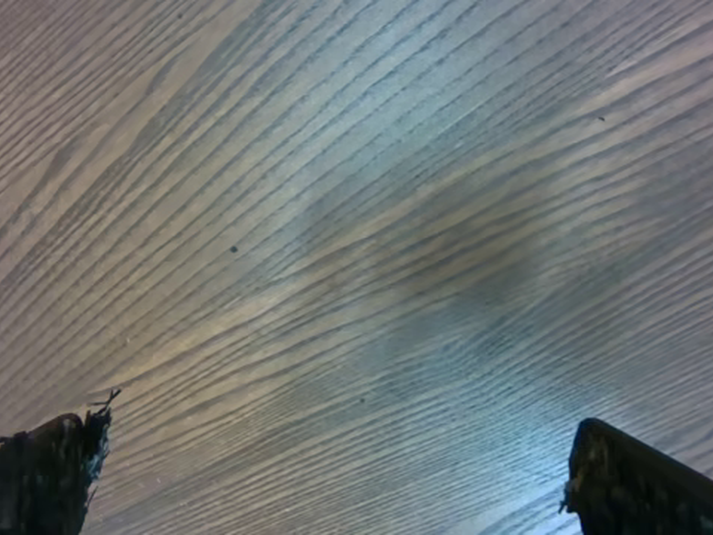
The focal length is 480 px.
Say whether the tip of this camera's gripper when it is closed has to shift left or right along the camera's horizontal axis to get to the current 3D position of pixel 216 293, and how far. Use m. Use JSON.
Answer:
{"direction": "left", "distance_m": 0.071}

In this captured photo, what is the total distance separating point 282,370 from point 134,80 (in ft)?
0.55

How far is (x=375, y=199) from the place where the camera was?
0.23 meters

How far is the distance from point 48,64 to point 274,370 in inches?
7.86

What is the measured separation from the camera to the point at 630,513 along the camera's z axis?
8.1 centimetres

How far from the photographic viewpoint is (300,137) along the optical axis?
0.23 meters

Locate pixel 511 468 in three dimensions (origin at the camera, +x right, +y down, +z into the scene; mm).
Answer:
(79, 103, 250)

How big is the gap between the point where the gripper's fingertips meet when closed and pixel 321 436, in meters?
0.18

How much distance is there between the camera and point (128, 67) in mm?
238

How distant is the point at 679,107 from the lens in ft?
0.68

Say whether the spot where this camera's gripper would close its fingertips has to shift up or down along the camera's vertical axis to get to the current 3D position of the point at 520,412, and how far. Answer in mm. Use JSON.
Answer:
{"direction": "down", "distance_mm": 38}

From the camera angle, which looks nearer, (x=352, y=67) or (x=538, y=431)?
(x=352, y=67)

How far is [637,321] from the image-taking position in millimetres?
227

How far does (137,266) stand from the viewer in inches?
10.14

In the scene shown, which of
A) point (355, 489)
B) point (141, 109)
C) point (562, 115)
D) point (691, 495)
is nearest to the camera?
point (691, 495)

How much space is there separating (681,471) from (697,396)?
0.639 ft

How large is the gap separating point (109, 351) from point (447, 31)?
0.802 ft

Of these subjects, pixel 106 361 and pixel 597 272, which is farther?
pixel 106 361

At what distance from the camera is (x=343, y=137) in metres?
0.23

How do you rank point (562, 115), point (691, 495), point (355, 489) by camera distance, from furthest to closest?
point (355, 489) > point (562, 115) > point (691, 495)

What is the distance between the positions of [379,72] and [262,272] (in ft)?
0.37

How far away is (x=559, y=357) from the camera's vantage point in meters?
0.23

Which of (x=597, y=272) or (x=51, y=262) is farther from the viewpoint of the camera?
(x=51, y=262)

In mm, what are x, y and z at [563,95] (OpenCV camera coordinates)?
(91, -75, 213)

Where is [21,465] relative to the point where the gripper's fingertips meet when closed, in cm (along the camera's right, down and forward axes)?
(-4.7, -0.4, -2.4)

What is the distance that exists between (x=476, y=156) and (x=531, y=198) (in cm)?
3.2

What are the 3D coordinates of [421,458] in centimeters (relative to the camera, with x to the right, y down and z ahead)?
(3.4, 10.1, 25.5)
